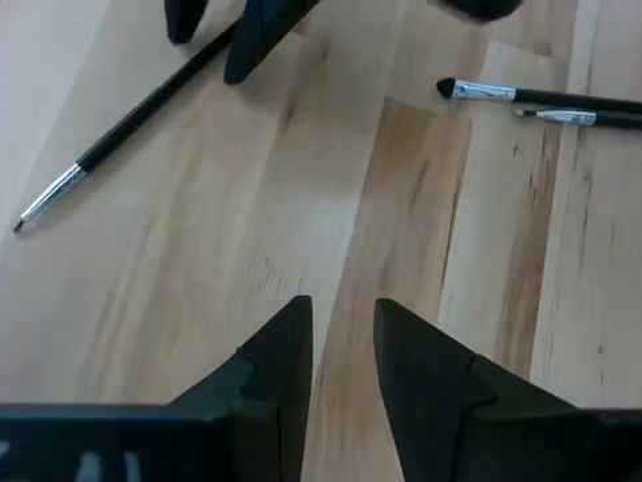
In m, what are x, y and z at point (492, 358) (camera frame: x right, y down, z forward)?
(0.071, 0.048, 0.179)

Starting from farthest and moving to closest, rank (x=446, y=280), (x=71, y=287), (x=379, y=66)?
(x=379, y=66) > (x=446, y=280) > (x=71, y=287)

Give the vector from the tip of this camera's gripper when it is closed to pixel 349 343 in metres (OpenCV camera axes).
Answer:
(0.004, 0.021, 0.063)

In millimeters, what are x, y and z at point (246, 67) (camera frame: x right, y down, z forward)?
(-31, -72, 179)

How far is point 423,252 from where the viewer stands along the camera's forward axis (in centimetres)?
18.6

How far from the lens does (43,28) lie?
0.189 m

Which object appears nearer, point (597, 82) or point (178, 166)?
point (178, 166)

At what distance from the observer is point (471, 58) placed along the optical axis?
8.45 inches

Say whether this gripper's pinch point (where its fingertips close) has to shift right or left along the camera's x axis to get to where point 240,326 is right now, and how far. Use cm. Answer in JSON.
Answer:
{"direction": "left", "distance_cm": 4.0}

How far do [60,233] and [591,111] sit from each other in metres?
0.247

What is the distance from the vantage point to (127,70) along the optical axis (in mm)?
189

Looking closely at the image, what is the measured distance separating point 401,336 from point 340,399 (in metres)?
0.093

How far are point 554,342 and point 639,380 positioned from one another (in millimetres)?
40

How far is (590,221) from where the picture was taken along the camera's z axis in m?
0.201

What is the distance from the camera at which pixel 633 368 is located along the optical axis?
0.608 feet

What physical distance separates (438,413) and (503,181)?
0.156 meters

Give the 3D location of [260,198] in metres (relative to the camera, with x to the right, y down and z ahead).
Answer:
(-0.026, -0.018, 0.183)

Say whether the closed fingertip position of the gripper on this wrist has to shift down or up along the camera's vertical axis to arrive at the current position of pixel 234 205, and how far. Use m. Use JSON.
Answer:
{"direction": "up", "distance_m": 0.035}

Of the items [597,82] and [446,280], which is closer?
[446,280]

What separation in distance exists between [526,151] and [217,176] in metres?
0.143

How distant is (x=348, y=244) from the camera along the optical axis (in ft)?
0.600

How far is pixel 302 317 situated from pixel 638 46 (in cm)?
25.0

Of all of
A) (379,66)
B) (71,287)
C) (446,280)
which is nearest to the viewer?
(71,287)

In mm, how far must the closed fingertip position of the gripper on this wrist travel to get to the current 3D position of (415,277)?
80

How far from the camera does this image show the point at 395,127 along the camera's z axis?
20.0 cm

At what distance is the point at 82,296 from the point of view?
164 mm

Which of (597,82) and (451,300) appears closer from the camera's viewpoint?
(451,300)
